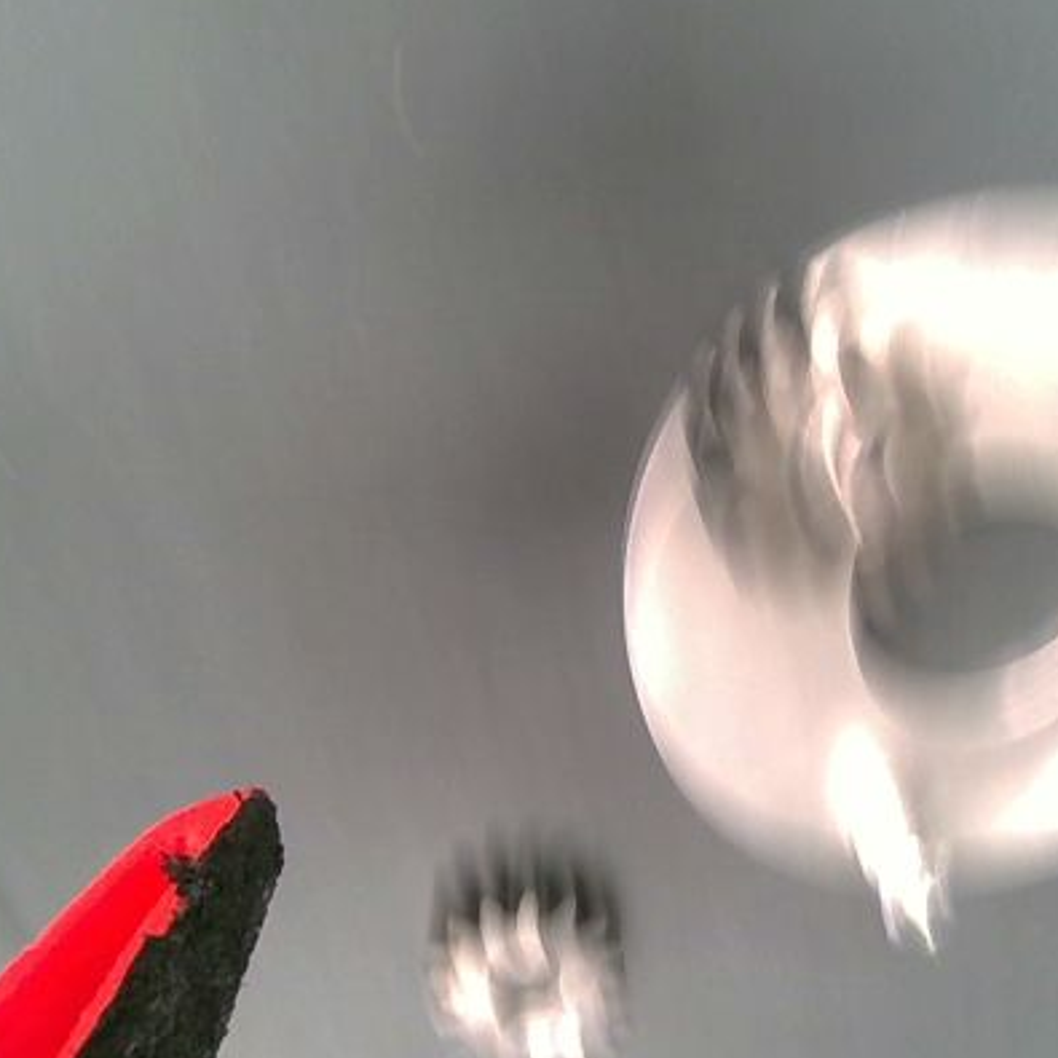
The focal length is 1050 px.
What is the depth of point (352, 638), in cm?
19.9
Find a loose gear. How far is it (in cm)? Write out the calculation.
Location: (523, 957)
Endpoints: (429, 969), (622, 969)
Size in pixels = 622 − 429 = 193 px
True size ≈ 4.5 cm
Distance from the camera = focal length × true size / size in pixels = 1050 × 4.5 / 193 = 24.5 cm
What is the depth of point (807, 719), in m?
0.206
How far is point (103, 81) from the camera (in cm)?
15.1
